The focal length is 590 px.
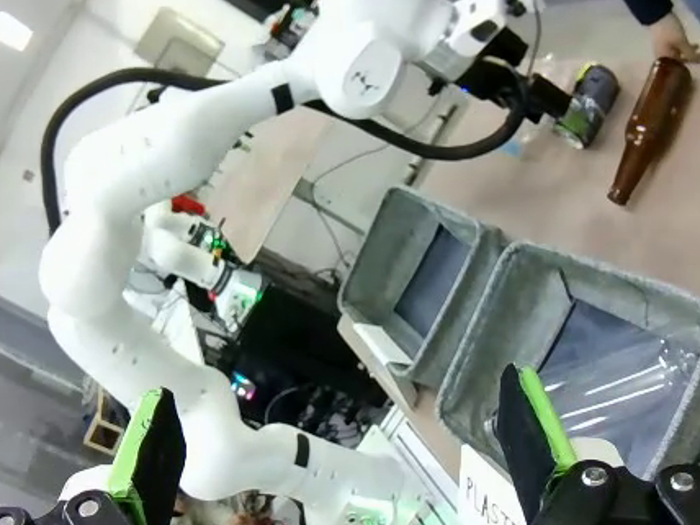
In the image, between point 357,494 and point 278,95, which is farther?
point 357,494

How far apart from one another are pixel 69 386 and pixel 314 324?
129.74 inches

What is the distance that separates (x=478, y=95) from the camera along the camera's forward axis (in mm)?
703

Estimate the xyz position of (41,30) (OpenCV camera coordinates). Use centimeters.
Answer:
(-242.8, -184.8, 407.0)

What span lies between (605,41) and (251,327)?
181.6 centimetres

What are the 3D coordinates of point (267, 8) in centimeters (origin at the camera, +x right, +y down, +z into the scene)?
(-70.7, -222.5, 490.8)

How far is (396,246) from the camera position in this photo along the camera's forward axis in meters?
0.977

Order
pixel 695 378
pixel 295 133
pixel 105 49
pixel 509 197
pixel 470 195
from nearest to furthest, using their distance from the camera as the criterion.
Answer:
pixel 695 378
pixel 509 197
pixel 470 195
pixel 295 133
pixel 105 49

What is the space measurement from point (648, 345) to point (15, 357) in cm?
470.8

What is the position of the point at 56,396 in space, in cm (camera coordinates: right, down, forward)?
(-225.6, 104.7, 417.3)

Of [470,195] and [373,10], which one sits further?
[470,195]

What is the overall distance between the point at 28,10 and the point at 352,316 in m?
3.923

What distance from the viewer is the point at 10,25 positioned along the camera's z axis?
3.364 meters

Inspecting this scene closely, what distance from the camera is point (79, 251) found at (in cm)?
64.3

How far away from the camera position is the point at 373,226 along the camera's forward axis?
95.9 centimetres

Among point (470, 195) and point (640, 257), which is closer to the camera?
point (640, 257)

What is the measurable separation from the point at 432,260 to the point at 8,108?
461.1cm

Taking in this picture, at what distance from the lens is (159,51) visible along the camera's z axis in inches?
193.25

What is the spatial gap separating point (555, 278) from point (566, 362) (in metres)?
0.095

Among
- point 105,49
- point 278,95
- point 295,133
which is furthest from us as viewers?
point 105,49

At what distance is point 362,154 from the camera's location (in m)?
2.203

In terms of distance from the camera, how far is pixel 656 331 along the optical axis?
53.7cm

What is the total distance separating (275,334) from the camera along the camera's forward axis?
1992 mm
